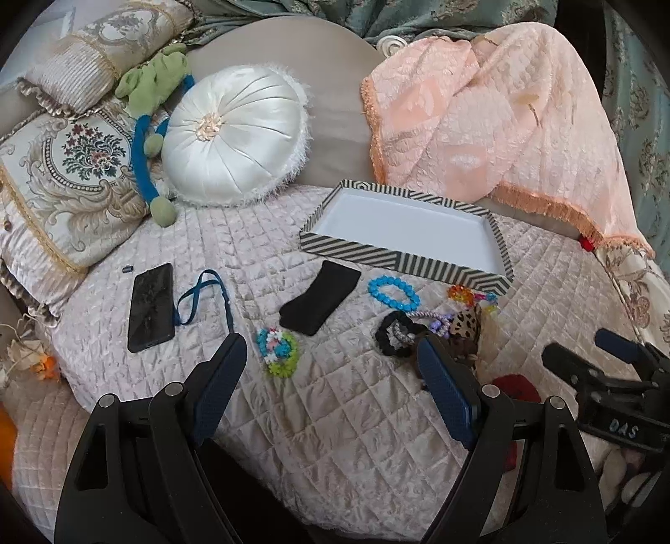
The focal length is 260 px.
Who's farther from the camera here, the striped tray at [377, 251] or the peach blanket at [482, 113]? the peach blanket
I'd like the distance from the camera to the black sock at [320, 304]. 288 millimetres
Estimate how far from the lens the black scrunchie at [394, 335] is. 280 millimetres
For this image, is the phone at [151, 308] less than 400 millimetres away from the camera? yes
Give the depth of point [546, 258] relative to the camera. 402 millimetres
Relative to the camera, is point [360, 57] nearer than the blue strap at [196, 296]? no
